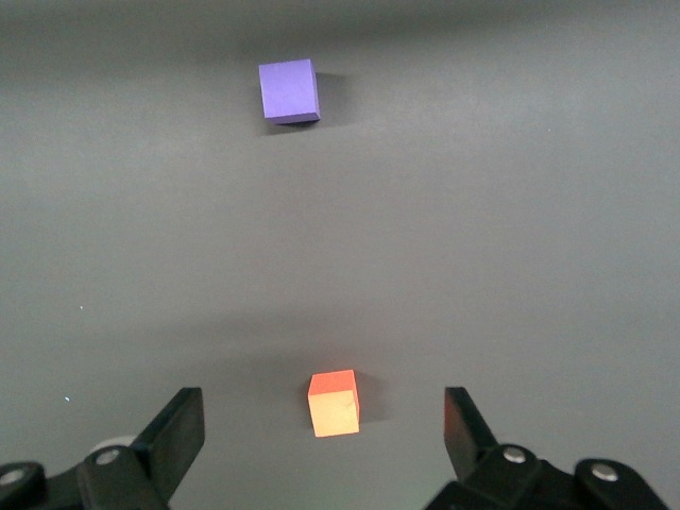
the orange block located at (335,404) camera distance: 54 cm
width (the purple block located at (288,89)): 6 cm
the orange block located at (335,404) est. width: 7 cm
